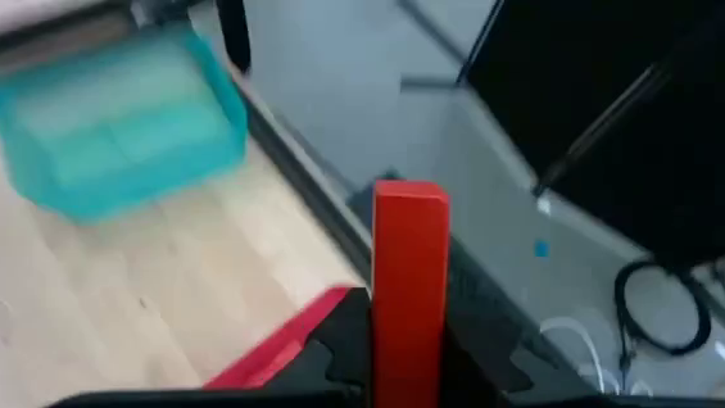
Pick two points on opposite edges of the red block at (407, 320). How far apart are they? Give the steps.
Physical span ≈ 1.4 cm
Endpoints: (371, 320), (444, 321)
Apparent span = sqrt((444 - 371)^2 + (321 - 320)^2) = 73 px
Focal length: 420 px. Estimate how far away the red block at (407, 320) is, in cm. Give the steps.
Distance = focal length * physical span / apparent span = 420 * 1.4 / 73 = 8.1 cm
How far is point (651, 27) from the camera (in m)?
0.94
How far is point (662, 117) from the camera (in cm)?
103.9
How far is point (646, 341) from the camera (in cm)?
125.1
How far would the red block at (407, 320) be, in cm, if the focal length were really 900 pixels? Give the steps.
Distance = focal length * physical span / apparent span = 900 * 1.4 / 73 = 17.3 cm
